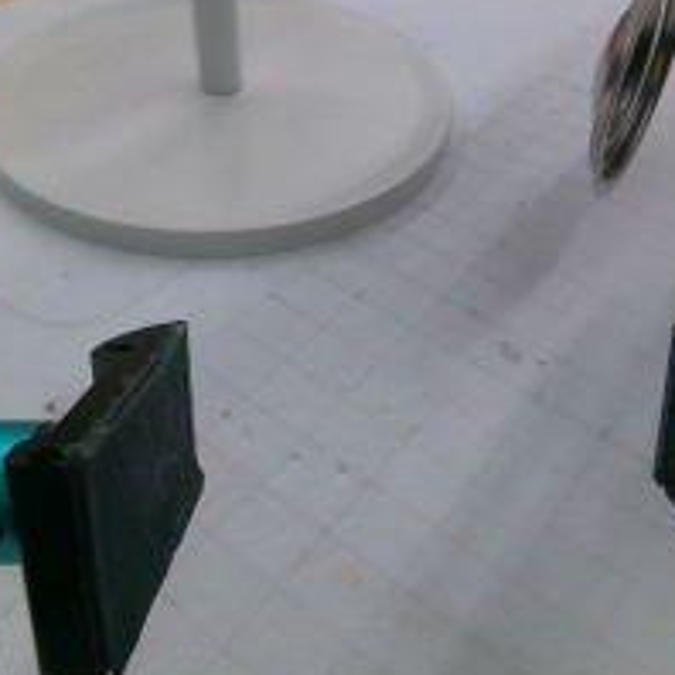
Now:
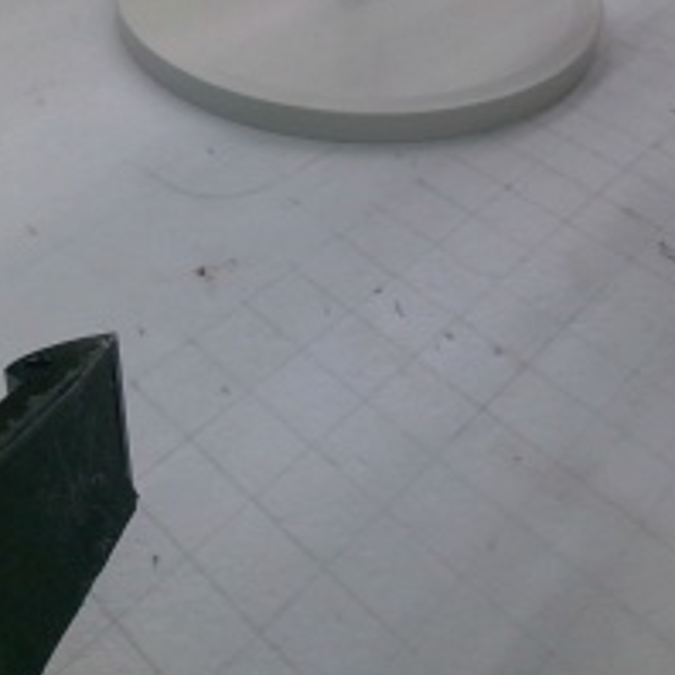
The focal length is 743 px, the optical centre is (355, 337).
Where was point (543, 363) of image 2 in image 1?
[386, 478]
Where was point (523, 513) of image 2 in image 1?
[360, 639]
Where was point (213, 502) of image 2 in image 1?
hidden
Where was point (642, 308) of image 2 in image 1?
[483, 412]
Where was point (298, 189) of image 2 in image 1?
[152, 310]
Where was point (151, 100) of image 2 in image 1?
[8, 224]
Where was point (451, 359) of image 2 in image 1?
[296, 482]
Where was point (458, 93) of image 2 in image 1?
[309, 204]
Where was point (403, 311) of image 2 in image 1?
[251, 435]
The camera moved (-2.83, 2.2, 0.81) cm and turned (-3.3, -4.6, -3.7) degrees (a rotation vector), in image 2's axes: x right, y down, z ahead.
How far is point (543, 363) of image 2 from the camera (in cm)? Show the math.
Same point in image 1: (386, 478)
Lens distortion: small
With the camera's turn undone = (386, 478) rotated by (3.3, 4.6, 3.7) degrees = (438, 438)
Shift in x = 438 - 543 = -105 px
Pixels from centre = 438 - 355 = 83 px
Depth = (focal length × move right - pixels from centre × move ahead) / shift = (743 × (-2.83) - 83 × 0.81) / (-105) = (-2102.69 - 67.23) / (-105) = -2169.92 / (-105) = 20.7 cm
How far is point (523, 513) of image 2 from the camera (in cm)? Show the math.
Same point in image 1: (360, 639)
Lens distortion: small
With the camera's turn undone = (360, 639) rotated by (3.3, 4.6, 3.7) degrees = (401, 593)
Shift in x = 401 - 523 = -122 px
Pixels from centre = 401 - 355 = 46 px
Depth = (focal length × move right - pixels from centre × move ahead) / shift = (743 × (-2.83) - 46 × 0.81) / (-122) = (-2102.69 - 37.26) / (-122) = -2139.95 / (-122) = 17.5 cm
